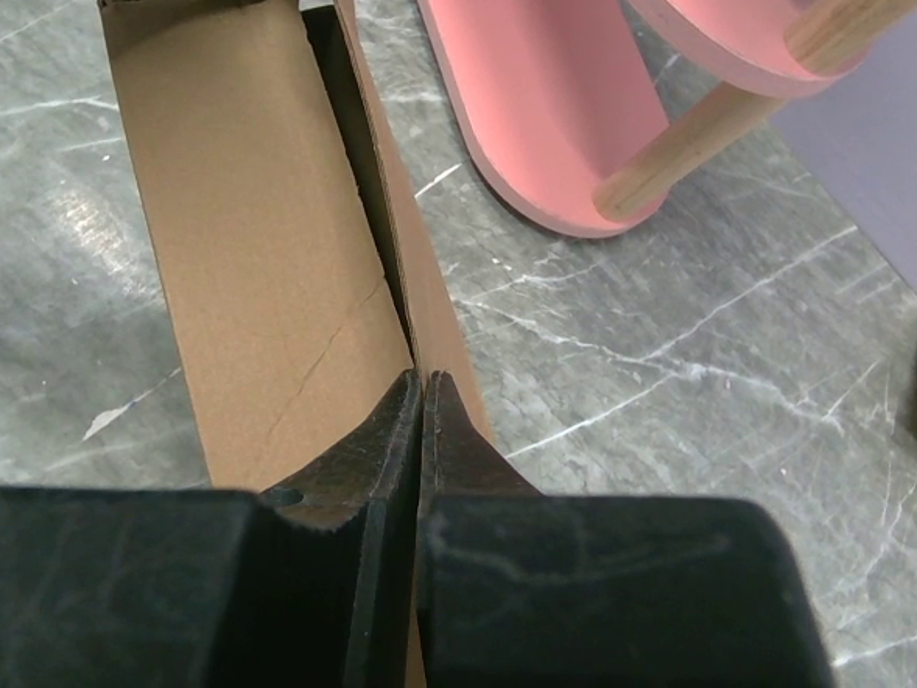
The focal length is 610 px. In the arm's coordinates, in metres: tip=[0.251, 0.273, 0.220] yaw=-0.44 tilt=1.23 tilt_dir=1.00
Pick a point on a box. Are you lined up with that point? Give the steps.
Box: at (301, 276)
Spot straight below the gripper: (313, 464)
Gap right in the image ≈ -0.029 m
Gap up in the image ≈ 0.037 m
Image right, in the arm's axes = (cos(yaw), sin(yaw)) = (cos(-0.44), sin(-0.44)) = (0.905, -0.426)
Image up, in the arm's axes = (-sin(yaw), cos(yaw)) = (0.426, 0.905)
Move = gap right * image right + gap up * image up = -0.029 * (0.905, -0.426) + 0.037 * (0.426, 0.905) = (-0.010, 0.046) m
New position = tip + move = (0.251, 0.273) + (-0.010, 0.046) = (0.241, 0.319) m
Length of the move = sqrt((-0.010)^2 + 0.046^2) = 0.047 m
Lined up (within 0.02 m)? 0.047 >= 0.02, so no
